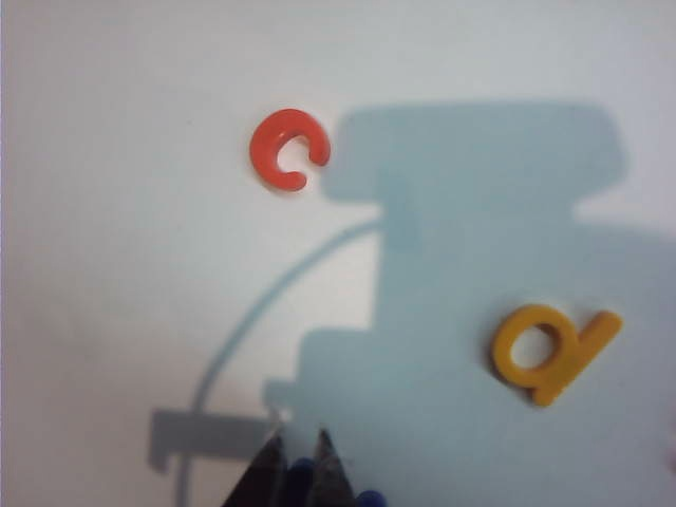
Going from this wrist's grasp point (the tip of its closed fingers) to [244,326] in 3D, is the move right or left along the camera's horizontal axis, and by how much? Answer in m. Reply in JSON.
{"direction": "left", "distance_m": 0.023}

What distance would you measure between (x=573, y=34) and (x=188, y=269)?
0.132 metres

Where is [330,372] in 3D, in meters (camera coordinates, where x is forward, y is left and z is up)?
(0.147, 0.004, -0.037)

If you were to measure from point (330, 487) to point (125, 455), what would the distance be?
0.371 feet

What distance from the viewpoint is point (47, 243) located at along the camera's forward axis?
165mm

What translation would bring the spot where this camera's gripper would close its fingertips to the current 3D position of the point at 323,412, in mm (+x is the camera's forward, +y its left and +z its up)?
(52, -3, -12)

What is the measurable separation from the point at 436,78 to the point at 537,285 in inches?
2.57

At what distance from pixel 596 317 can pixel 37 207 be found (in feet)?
0.591

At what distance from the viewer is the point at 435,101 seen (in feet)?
0.455

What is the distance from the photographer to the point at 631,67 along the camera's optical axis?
12.8 centimetres

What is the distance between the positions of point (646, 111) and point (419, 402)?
10.1 centimetres

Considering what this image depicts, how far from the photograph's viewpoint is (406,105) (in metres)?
0.140

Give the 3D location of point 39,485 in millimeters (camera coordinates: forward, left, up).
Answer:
(170, 108, -83)

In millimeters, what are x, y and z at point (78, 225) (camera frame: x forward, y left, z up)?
(163, 89, 9)

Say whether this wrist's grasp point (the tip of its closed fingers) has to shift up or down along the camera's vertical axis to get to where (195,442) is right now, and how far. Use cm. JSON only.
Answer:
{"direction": "down", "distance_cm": 2.4}

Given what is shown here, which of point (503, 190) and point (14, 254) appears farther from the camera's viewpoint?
point (14, 254)

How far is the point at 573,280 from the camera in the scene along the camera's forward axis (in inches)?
5.23

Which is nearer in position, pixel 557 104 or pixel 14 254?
pixel 557 104

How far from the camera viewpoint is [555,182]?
13.3cm

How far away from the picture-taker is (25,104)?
0.165 meters

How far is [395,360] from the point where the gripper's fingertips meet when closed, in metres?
0.053

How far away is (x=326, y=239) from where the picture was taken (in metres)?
0.146

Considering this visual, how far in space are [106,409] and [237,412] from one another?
0.155 feet

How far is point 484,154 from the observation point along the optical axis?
13.6 cm
